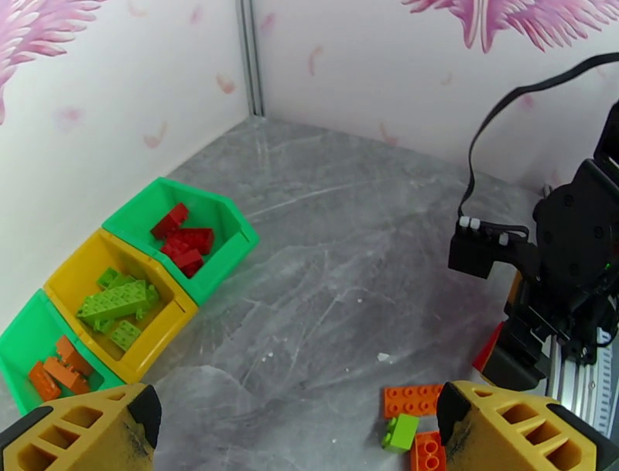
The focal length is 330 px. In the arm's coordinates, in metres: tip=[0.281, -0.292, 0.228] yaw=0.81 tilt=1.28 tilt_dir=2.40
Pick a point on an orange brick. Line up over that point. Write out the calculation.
Orange brick: at (418, 401)
Spot straight below the gripper: (315, 468)
Error right in the image: about 0.103 m
Error up in the image: about 0.058 m
Image right, in the arm's axes = (cos(yaw), sin(yaw)) = (cos(0.81), sin(0.81)) = (0.689, 0.724)
Image up, in the arm's axes = (-sin(yaw), cos(yaw)) = (-0.724, 0.689)
Move = error right * image right + error up * image up = 0.103 * (0.689, 0.724) + 0.058 * (-0.724, 0.689) = (0.029, 0.115) m
New position = tip + move = (0.281, -0.292) + (0.029, 0.115) = (0.310, -0.177) m
Length of the move = sqrt(0.029^2 + 0.115^2) = 0.119 m
Lined up to begin with (within 0.02 m)? 0.119 >= 0.02, so no
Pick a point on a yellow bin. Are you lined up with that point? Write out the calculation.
Yellow bin: at (72, 283)
Spot straight below the gripper: (315, 468)
Error right in the image: about -0.314 m
Error up in the image: about 0.180 m
Image right, in the arm's axes = (cos(yaw), sin(yaw)) = (cos(0.81), sin(0.81)) = (0.689, 0.724)
Image up, in the arm's axes = (-sin(yaw), cos(yaw)) = (-0.724, 0.689)
Move = error right * image right + error up * image up = -0.314 * (0.689, 0.724) + 0.180 * (-0.724, 0.689) = (-0.347, -0.103) m
New position = tip + move = (0.281, -0.292) + (-0.347, -0.103) = (-0.066, -0.395) m
Length of the move = sqrt((-0.347)^2 + (-0.103)^2) = 0.362 m
Lined up (within 0.02 m)? 0.362 >= 0.02, so no
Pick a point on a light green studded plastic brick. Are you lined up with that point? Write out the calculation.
Light green studded plastic brick: at (398, 438)
Spot straight below the gripper: (315, 468)
Error right in the image: about 0.074 m
Error up in the image: about 0.018 m
Image right, in the arm's axes = (cos(yaw), sin(yaw)) = (cos(0.81), sin(0.81)) = (0.689, 0.724)
Image up, in the arm's axes = (-sin(yaw), cos(yaw)) = (-0.724, 0.689)
Move = error right * image right + error up * image up = 0.074 * (0.689, 0.724) + 0.018 * (-0.724, 0.689) = (0.038, 0.066) m
New position = tip + move = (0.281, -0.292) + (0.038, 0.066) = (0.319, -0.226) m
Length of the move = sqrt(0.038^2 + 0.066^2) = 0.076 m
Lined up (within 0.02 m)? 0.076 >= 0.02, so no
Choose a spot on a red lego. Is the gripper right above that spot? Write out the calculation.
Red lego: at (175, 218)
Spot straight below the gripper: (315, 468)
Error right in the image: about -0.182 m
Error up in the image: about 0.295 m
Image right, in the arm's axes = (cos(yaw), sin(yaw)) = (cos(0.81), sin(0.81)) = (0.689, 0.724)
Image up, in the arm's axes = (-sin(yaw), cos(yaw)) = (-0.724, 0.689)
Move = error right * image right + error up * image up = -0.182 * (0.689, 0.724) + 0.295 * (-0.724, 0.689) = (-0.339, 0.071) m
New position = tip + move = (0.281, -0.292) + (-0.339, 0.071) = (-0.058, -0.221) m
Length of the move = sqrt((-0.339)^2 + 0.071^2) = 0.346 m
Lined up (within 0.02 m)? 0.346 >= 0.02, so no
